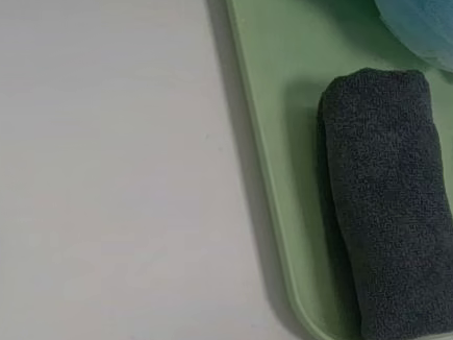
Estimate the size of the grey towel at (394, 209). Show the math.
Physical span ≈ 12.5 cm
Endpoints: (365, 70), (421, 335)
Span in pixels = √((421 − 365)² + (335 − 70)²) = 271 px
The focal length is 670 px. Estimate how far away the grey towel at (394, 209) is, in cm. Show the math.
Distance = focal length × physical span ÷ span in pixels = 670 × 12.5 ÷ 271 = 30.9 cm
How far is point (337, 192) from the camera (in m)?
0.315
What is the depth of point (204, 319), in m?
0.318
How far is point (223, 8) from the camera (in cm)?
34.9
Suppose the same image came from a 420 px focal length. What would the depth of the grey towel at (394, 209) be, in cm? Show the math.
Distance = focal length × physical span ÷ span in pixels = 420 × 12.5 ÷ 271 = 19.4 cm
